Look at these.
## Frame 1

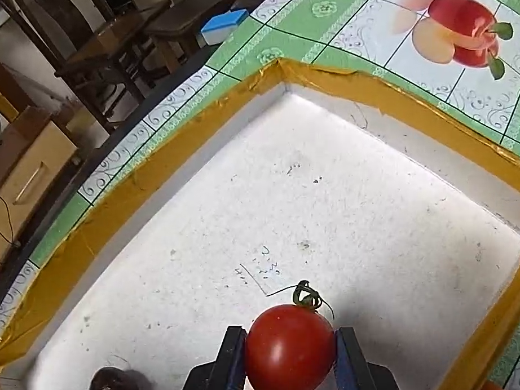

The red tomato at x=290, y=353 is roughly 3.3 cm across.
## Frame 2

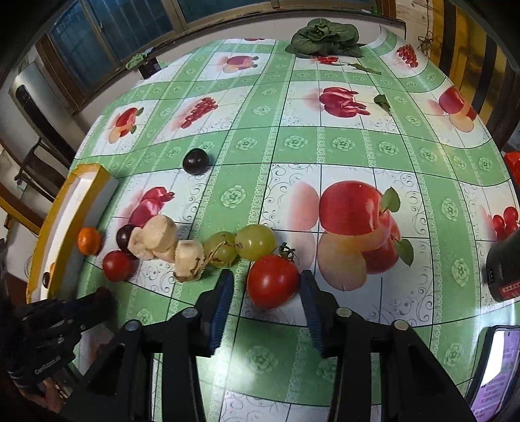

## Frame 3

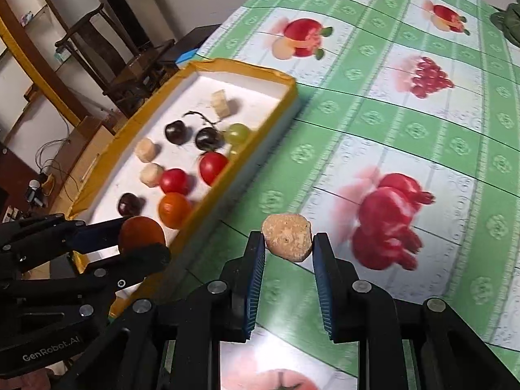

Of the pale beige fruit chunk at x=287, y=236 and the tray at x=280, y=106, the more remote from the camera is the tray.
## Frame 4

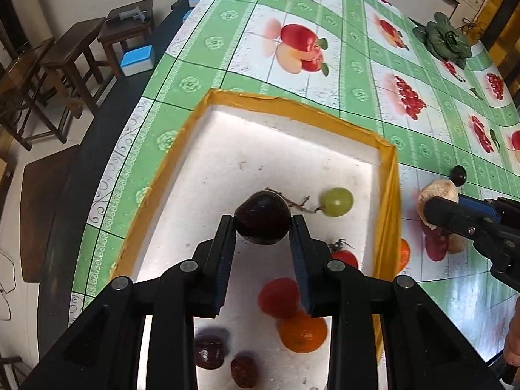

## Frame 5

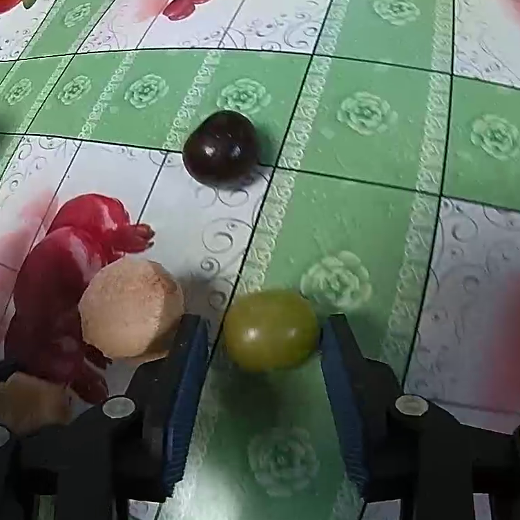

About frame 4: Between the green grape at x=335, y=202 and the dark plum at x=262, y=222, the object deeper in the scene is the green grape.
